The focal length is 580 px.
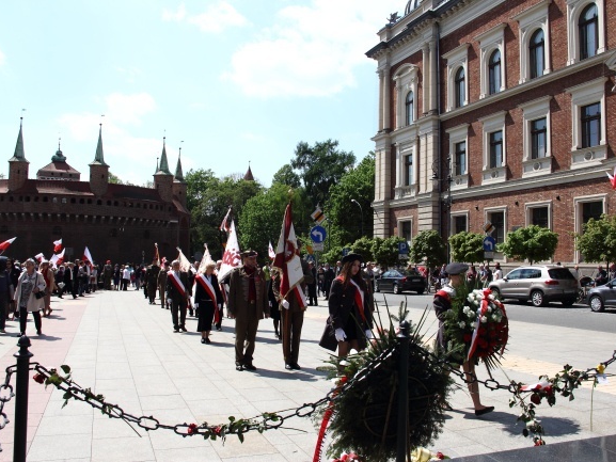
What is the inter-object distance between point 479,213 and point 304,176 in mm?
46974

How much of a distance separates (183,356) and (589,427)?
23.6 ft

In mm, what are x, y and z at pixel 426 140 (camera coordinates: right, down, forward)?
(7978, -6108, 38759)

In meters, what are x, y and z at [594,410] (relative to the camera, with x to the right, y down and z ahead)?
(3.34, 2.10, 6.72)

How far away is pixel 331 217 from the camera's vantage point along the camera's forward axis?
2613 inches

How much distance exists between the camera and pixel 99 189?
250 ft

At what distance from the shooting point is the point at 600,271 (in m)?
23.9

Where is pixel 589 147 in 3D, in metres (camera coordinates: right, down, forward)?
(13.35, -3.94, 27.24)

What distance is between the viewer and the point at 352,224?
64986 millimetres

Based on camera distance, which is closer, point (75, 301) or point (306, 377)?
point (306, 377)

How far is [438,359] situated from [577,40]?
28842mm

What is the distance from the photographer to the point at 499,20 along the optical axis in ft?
109

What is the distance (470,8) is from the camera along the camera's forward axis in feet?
115

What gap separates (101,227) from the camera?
244 ft

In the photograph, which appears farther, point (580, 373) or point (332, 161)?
point (332, 161)

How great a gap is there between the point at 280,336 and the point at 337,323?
655 cm

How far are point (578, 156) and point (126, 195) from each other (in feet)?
205

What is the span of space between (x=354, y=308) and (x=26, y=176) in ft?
253

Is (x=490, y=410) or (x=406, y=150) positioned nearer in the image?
(x=490, y=410)

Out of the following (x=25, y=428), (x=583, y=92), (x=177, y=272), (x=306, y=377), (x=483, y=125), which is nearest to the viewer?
(x=25, y=428)

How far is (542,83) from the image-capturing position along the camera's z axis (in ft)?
98.9

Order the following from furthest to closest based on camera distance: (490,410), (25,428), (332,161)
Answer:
(332,161) → (490,410) → (25,428)

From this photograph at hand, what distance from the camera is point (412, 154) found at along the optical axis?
132 feet
